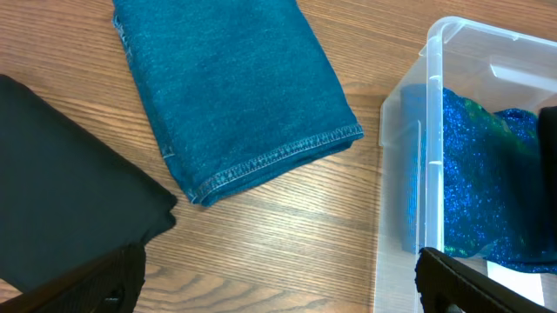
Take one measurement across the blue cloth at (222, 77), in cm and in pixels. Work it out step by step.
True span ≈ 20.9 cm
Endpoints: (145, 109), (316, 39)
Span in the image = √((316 − 145)² + (109 − 39)²) = 185 px
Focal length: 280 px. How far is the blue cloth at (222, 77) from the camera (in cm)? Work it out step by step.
Depth = focal length × true span ÷ span in the image = 280 × 20.9 ÷ 185 = 31.6 cm
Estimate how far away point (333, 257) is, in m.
0.32
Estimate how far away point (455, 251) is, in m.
0.28
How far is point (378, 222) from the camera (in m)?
0.34
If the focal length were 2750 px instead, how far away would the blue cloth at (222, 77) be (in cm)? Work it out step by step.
Depth = focal length × true span ÷ span in the image = 2750 × 20.9 ÷ 185 = 310.7 cm
